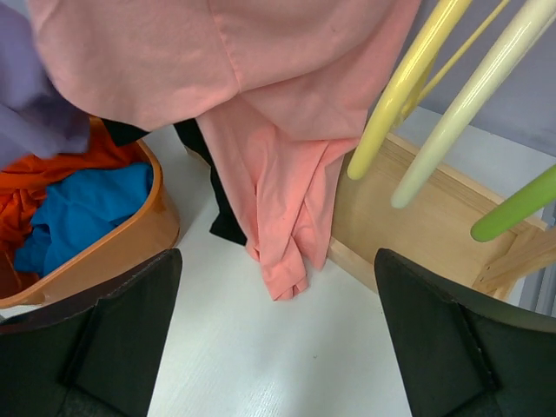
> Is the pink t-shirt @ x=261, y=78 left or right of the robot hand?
left
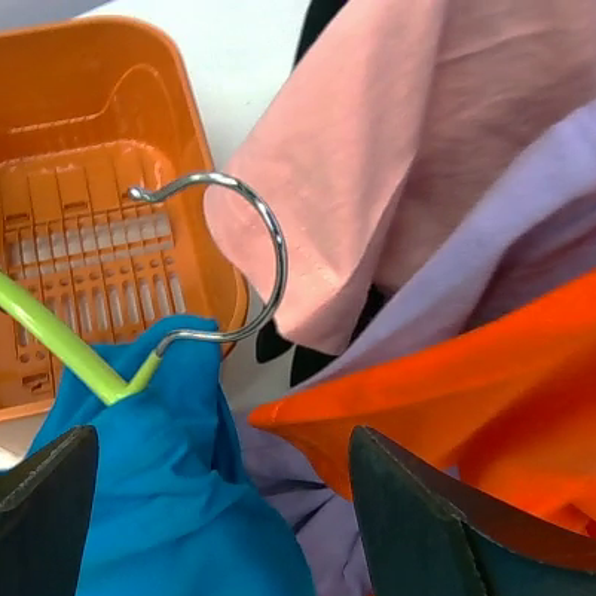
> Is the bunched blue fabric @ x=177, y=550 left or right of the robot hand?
left
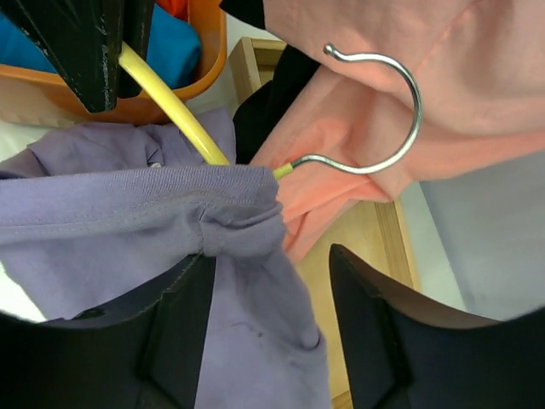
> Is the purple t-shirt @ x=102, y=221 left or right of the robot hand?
left
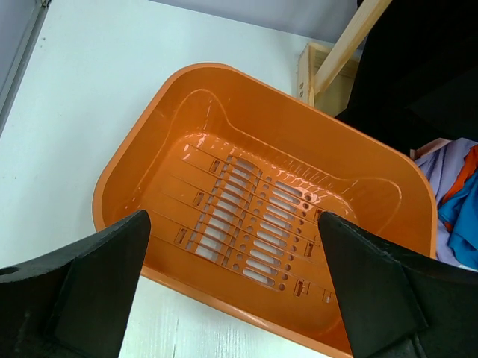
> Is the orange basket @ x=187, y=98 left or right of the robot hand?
left
